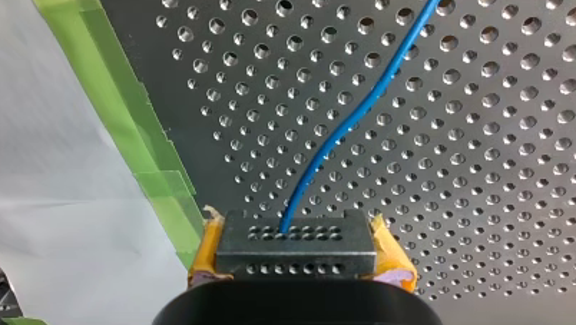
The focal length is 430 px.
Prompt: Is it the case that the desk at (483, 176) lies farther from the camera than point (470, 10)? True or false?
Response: true

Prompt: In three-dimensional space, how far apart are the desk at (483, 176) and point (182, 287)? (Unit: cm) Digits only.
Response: 29.2

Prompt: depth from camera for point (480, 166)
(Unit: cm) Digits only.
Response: 28.5

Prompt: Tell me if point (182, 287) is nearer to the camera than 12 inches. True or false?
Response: false

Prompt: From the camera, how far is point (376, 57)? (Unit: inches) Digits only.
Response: 9.8

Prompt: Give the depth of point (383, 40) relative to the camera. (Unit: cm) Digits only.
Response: 24.0

